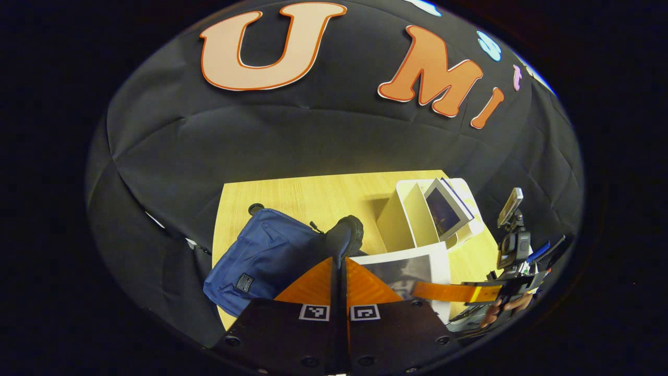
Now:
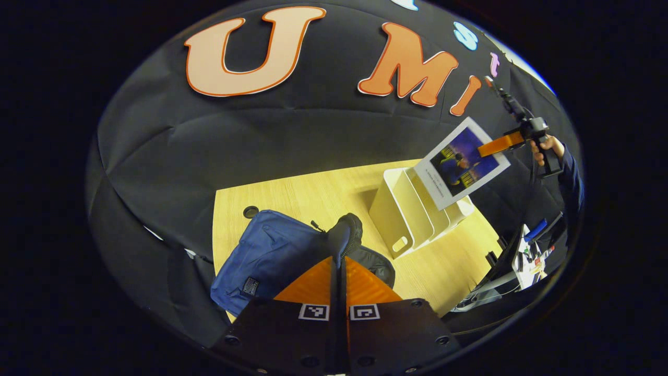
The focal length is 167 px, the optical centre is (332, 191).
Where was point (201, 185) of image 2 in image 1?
[208, 178]
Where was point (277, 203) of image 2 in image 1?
[284, 202]
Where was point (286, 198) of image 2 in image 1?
[293, 198]
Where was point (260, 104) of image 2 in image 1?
[274, 101]
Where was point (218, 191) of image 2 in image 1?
[226, 184]
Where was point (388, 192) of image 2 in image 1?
[398, 203]
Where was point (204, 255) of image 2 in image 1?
[205, 246]
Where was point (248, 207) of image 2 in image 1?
[254, 204]
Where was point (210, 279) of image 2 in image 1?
[207, 271]
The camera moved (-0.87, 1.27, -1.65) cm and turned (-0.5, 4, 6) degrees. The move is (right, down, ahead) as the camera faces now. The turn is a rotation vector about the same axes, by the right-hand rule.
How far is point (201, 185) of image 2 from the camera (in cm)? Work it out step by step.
Match in image 1: (208, 178)
Lens distortion: too large to triangulate
Depth by eye ≈ 48.8 cm
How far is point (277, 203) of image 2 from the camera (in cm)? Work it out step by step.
Match in image 1: (284, 202)
Lens distortion: small
Corrected for the turn = (284, 202) rotated by (0.5, -4, -6) degrees = (273, 206)
Shift in x = 273 − 277 = -4 px, too small to triangulate
Depth by eye ≈ 58.0 cm
